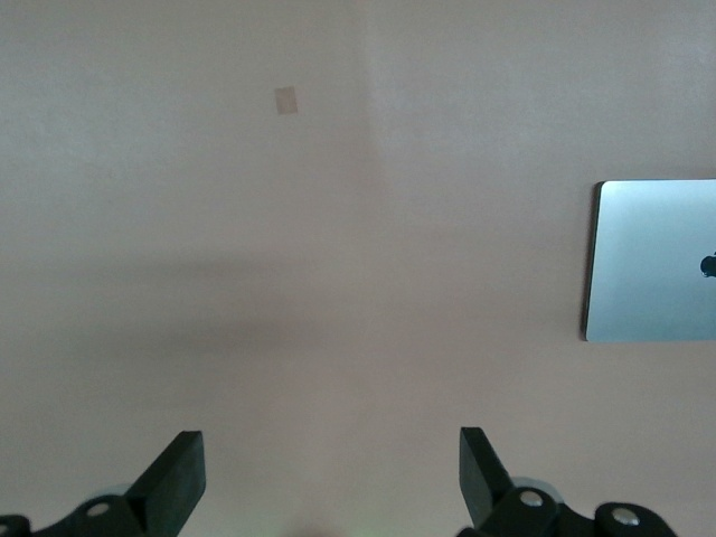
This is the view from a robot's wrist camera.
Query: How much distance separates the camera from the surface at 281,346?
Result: Roughly 57.0 cm
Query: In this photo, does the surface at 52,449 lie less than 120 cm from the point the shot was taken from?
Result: Yes
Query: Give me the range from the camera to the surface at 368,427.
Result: Roughly 59.8 cm
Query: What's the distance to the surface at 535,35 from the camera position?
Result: Roughly 49.3 cm
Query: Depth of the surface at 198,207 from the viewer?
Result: Roughly 53.0 cm
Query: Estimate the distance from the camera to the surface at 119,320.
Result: Roughly 56.0 cm
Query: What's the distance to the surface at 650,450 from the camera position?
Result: Roughly 61.2 cm
